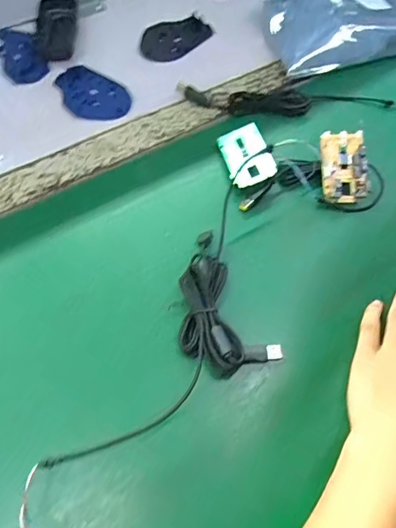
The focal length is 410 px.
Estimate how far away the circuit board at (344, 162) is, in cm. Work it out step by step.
Opposite edges: (342, 131), (346, 204)
True size: about 7.9 cm
Size in the image = sqrt((346 - 342)^2 + (204 - 131)^2) = 73 px
Depth = focal length * true size / size in the image = 410 * 7.9 / 73 = 44.4 cm
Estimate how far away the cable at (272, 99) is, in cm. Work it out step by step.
Opposite edges: (178, 91), (395, 104)
True size: about 26.5 cm
Size in the image = sqrt((395 - 178)^2 + (104 - 91)^2) = 217 px
Depth = focal length * true size / size in the image = 410 * 26.5 / 217 = 50.1 cm
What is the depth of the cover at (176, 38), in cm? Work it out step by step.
Opposite edges: (139, 48), (213, 30)
True size: about 10.7 cm
Size in the image = sqrt((213 - 139)^2 + (48 - 30)^2) = 76 px
Depth = focal length * true size / size in the image = 410 * 10.7 / 76 = 57.7 cm
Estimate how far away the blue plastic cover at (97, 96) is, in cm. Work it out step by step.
Opposite edges: (55, 80), (126, 114)
True size: about 10.0 cm
Size in the image = sqrt((126 - 55)^2 + (114 - 80)^2) = 79 px
Depth = focal length * true size / size in the image = 410 * 10.0 / 79 = 51.9 cm
